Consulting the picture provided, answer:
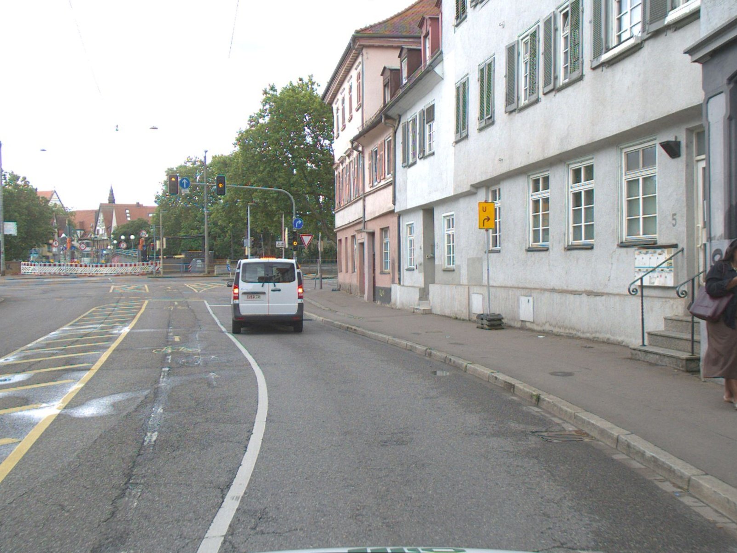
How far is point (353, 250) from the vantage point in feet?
127

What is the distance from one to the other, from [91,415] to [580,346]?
28.4ft

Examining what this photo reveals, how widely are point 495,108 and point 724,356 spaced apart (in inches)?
481

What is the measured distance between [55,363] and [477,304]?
1117 centimetres

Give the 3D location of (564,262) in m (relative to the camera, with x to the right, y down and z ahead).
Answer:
(4.11, -0.27, 15.65)

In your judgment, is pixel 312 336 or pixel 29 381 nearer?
pixel 29 381

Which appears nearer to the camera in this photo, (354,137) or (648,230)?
(648,230)

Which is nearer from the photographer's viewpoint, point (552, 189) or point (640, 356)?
point (640, 356)

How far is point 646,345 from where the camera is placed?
11.4 m

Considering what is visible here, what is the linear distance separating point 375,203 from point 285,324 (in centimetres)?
1338

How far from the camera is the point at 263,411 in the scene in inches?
329

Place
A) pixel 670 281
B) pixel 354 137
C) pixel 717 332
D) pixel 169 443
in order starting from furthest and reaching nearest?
1. pixel 354 137
2. pixel 670 281
3. pixel 717 332
4. pixel 169 443

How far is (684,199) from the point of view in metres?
11.6

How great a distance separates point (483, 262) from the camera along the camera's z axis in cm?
2006

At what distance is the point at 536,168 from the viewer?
16831 mm

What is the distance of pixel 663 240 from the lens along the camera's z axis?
39.8ft

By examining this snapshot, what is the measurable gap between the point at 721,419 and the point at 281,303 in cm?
1300

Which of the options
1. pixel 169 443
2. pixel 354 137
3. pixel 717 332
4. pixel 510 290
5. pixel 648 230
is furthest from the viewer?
pixel 354 137

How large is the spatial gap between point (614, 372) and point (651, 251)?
294 centimetres

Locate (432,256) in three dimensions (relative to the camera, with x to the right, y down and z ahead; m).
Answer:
(2.23, -0.64, 25.78)

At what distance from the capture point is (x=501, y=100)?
1839cm

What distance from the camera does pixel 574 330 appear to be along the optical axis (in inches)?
589

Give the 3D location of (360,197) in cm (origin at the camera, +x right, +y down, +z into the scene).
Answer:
(-40, -366, 3589)
